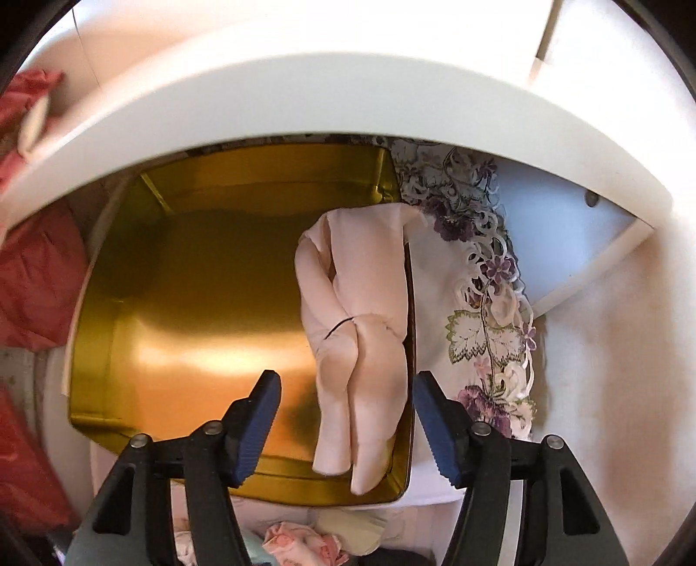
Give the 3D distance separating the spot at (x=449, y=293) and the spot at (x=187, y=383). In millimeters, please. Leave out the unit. 245
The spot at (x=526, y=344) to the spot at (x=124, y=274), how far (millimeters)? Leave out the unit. 411
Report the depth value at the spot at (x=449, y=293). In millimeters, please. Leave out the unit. 229
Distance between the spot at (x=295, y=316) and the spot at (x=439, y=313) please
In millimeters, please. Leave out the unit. 122
